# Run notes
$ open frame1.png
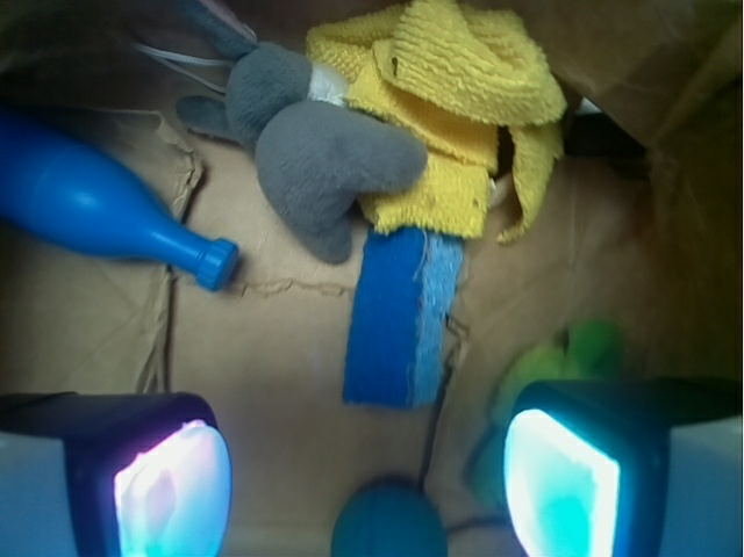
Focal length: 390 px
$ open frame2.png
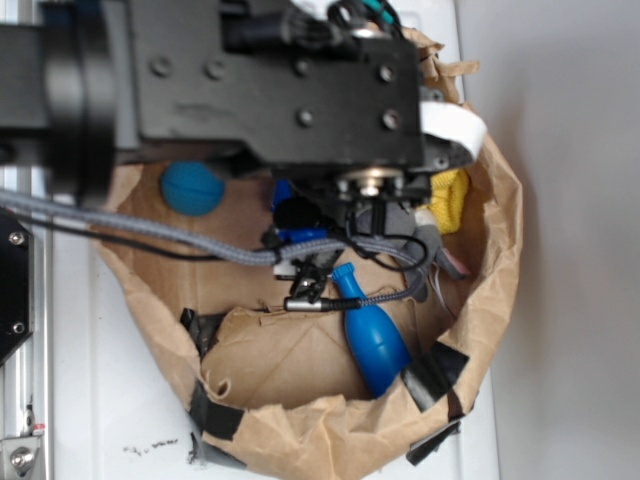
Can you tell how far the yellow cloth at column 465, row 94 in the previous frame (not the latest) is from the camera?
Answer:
The depth is 95 mm.
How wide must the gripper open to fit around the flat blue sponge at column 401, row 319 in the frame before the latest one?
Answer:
Close to 30 mm.
